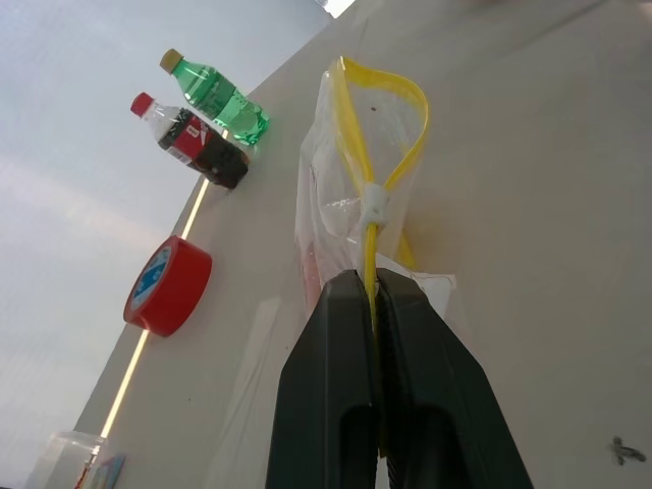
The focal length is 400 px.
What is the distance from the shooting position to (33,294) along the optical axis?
0.648 m

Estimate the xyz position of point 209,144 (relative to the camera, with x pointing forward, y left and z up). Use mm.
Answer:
(502, 146, 127)

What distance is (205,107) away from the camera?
21.01 inches

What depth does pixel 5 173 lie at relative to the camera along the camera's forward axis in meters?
0.648

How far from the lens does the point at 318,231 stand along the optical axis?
0.140 metres

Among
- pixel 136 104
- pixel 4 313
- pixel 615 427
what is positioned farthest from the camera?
pixel 4 313

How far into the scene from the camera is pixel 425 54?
0.329 metres

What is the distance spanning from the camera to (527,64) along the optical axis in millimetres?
228

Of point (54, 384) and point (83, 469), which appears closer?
point (83, 469)

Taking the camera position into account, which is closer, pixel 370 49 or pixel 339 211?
pixel 339 211

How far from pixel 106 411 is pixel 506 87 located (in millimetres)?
520

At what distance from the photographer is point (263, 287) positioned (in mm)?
334

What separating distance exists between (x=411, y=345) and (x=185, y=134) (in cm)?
48.3

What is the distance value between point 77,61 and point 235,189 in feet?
1.601

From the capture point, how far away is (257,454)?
22.9cm

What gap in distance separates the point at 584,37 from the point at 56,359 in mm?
788

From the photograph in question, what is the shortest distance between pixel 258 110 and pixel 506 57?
15.62 inches

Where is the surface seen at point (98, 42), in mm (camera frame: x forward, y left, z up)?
(775, 445, 397)

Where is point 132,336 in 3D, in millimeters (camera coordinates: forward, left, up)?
(534, 259, -123)

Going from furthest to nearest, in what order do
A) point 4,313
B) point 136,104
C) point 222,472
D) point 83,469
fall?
point 4,313
point 136,104
point 83,469
point 222,472

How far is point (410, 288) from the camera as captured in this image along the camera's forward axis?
0.081m

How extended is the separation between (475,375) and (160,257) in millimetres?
472
